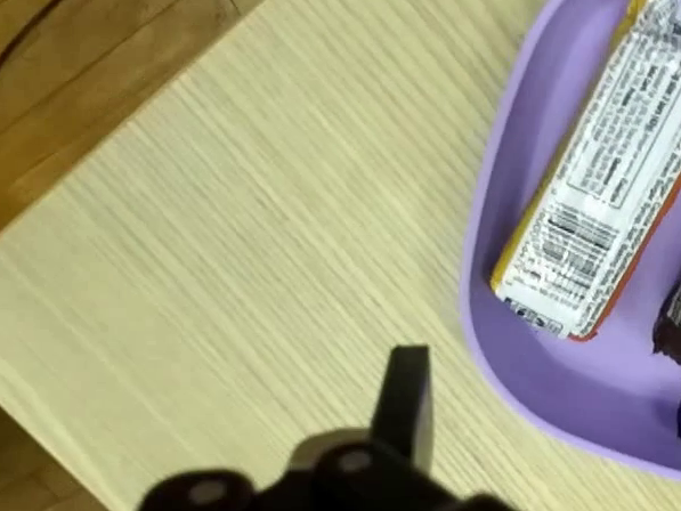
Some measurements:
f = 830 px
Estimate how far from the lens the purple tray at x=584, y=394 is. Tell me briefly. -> From the viewpoint of this photo, the purple tray at x=584, y=394 is 30.3 centimeters away.
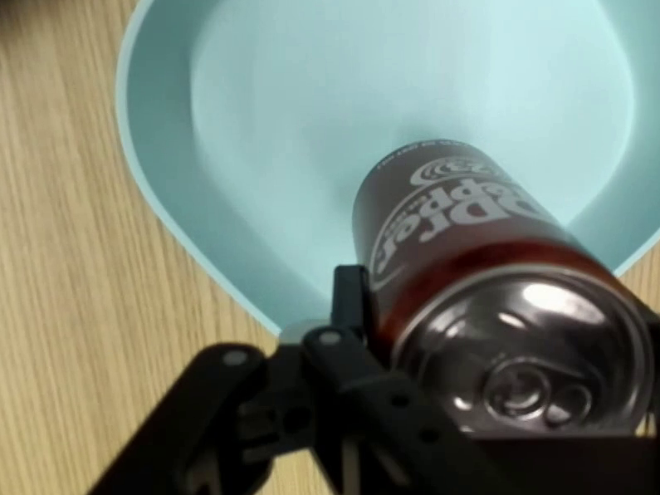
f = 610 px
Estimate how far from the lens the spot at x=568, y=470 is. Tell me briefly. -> From the viewpoint of this photo, the spot at x=568, y=470 is 8.6 centimeters away.
